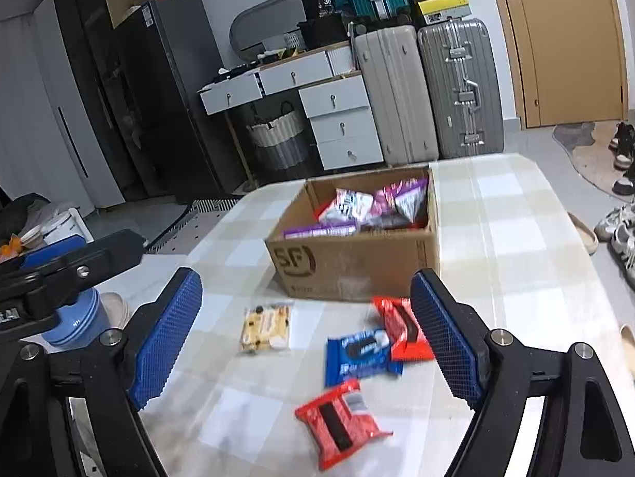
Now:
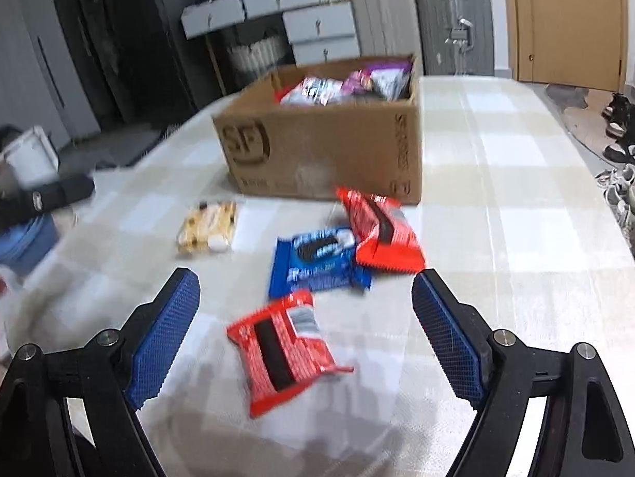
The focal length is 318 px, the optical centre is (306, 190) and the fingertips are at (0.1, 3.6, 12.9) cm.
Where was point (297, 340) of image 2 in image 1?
[352, 417]
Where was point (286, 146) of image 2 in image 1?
[329, 264]
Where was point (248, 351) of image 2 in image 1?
[317, 427]
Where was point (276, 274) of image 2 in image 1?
[330, 368]
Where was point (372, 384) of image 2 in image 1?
[405, 443]
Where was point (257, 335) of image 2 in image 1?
[322, 415]
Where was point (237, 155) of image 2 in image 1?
[286, 269]
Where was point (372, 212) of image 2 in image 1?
[401, 319]
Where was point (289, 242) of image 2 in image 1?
[337, 341]
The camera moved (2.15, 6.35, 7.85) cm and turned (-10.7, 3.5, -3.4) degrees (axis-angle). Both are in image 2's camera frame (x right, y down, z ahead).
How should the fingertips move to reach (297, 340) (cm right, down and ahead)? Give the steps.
Match in image 1: (352, 417)
Lens distortion: too large to triangulate
Estimated depth ≈ 20.0 cm
Right of the camera ≈ -0.6 cm
Down from the camera ≈ 10.2 cm
Offset = (right, down, depth) − fingertips = (-0.6, 10.2, 20.0) − (0.1, 3.6, 12.9) = (-0.7, 6.6, 7.1) cm
Between the fingers? no
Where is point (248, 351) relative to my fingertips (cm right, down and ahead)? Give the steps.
Match in image 1: (317, 427)
Lens distortion: too large to triangulate
Estimated depth ≈ 20.1 cm
Right of the camera ≈ -4.0 cm
Down from the camera ≈ 11.3 cm
Offset = (right, down, depth) − fingertips = (-4.0, 11.3, 20.1) − (0.1, 3.6, 12.9) = (-4.1, 7.7, 7.2) cm
Between the fingers? no
